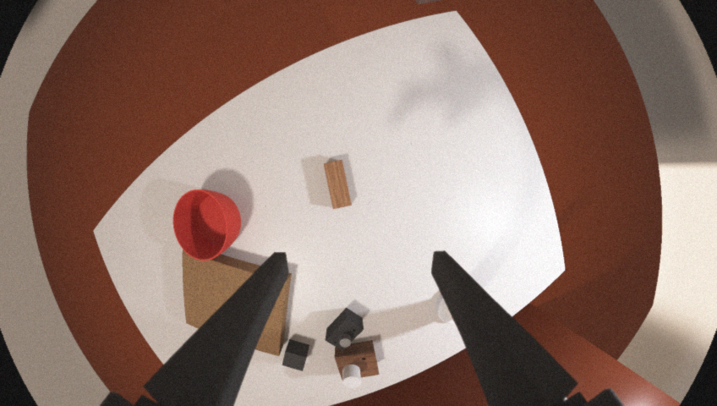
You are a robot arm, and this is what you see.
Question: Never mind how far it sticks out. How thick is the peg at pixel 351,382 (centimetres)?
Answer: Approx. 4 centimeters.

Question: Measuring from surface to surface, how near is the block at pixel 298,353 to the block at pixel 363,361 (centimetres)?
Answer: Approx. 6 centimeters.

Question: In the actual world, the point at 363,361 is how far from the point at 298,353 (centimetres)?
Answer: Approx. 13 centimeters.

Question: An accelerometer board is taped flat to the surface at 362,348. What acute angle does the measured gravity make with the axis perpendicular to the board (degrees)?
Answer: Approx. 90 deg.

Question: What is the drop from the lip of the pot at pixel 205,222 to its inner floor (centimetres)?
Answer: Approx. 7 centimeters.

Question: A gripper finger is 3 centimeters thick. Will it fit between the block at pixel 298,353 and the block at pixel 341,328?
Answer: Yes.

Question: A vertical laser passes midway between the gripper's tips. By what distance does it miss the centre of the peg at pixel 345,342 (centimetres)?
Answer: Approx. 24 centimeters.

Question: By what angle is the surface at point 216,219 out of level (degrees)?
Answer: Approx. 0 deg.

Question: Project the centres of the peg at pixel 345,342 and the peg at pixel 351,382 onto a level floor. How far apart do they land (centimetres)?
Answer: Approx. 9 centimeters.

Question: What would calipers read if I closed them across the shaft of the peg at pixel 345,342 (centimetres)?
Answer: Approx. 2 centimeters.

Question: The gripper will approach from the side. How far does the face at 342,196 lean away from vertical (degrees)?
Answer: Approx. 90 deg.

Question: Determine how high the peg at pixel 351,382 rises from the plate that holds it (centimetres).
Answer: Approx. 4 centimeters.

